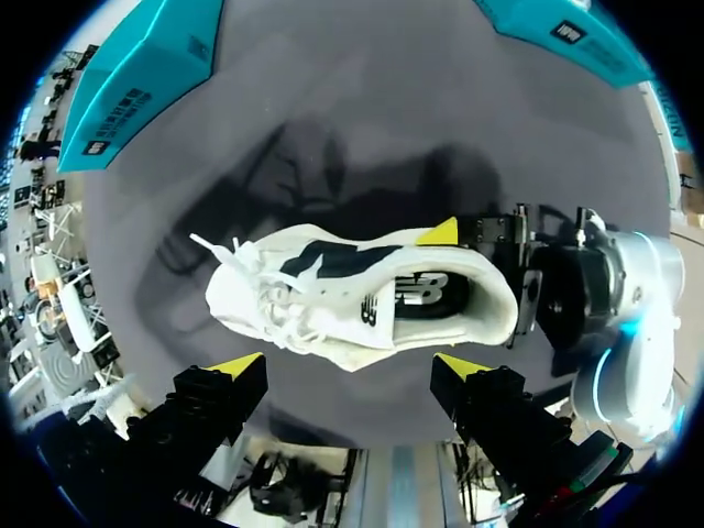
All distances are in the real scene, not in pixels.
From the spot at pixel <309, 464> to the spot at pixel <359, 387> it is 216.8 centimetres.
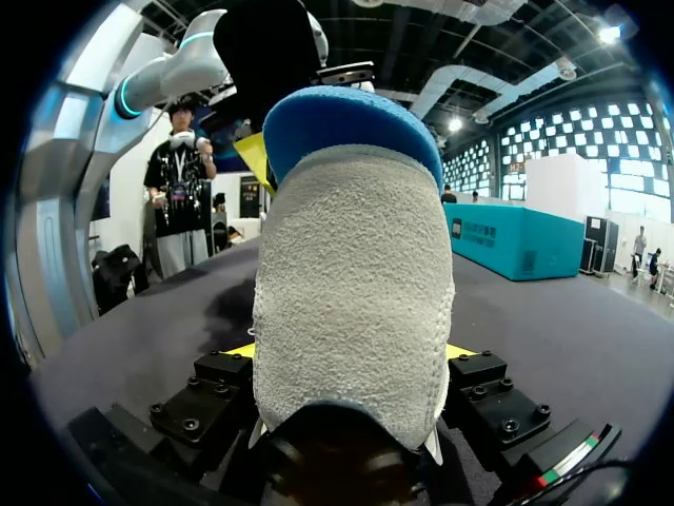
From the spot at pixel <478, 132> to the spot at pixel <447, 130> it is 105.7 centimetres.
